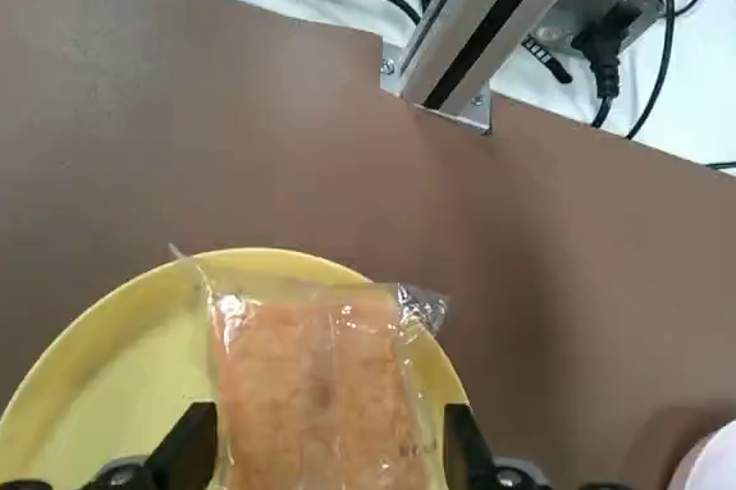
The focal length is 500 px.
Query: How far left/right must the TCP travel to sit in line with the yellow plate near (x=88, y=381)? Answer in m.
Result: 0.095m left
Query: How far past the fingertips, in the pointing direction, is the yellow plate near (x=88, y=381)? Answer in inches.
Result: approximately 1.2in
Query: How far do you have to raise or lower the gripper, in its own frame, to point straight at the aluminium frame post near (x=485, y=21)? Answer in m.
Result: 0.151m up
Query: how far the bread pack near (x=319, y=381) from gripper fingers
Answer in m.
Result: approximately 0.019m
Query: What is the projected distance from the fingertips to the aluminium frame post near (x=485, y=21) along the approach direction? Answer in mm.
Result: approximately 96mm
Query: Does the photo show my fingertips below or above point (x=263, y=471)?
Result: above
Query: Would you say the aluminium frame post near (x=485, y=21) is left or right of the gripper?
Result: right
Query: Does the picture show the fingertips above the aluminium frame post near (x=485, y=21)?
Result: no
